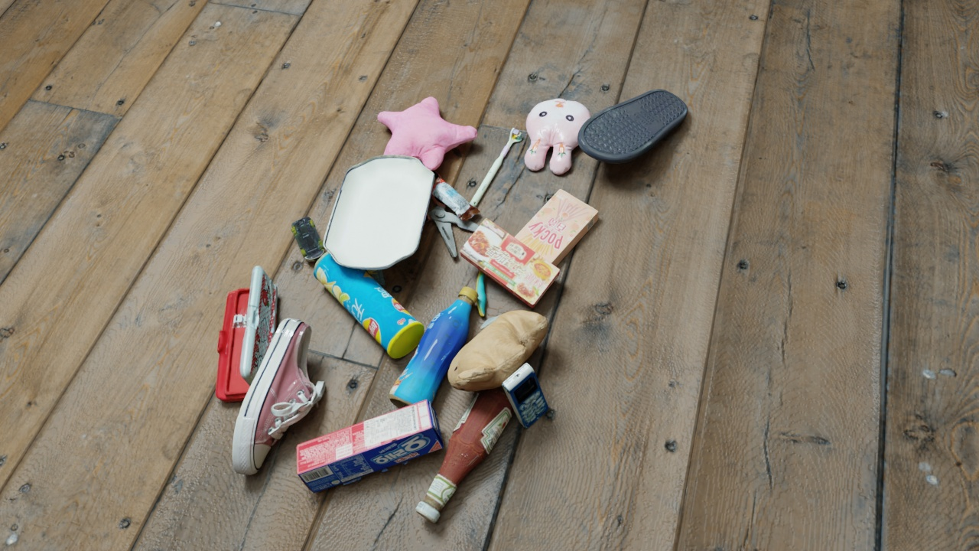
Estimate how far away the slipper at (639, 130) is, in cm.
127.4
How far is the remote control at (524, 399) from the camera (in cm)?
100.9
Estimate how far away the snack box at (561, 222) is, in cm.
120.6
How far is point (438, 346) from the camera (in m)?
1.062
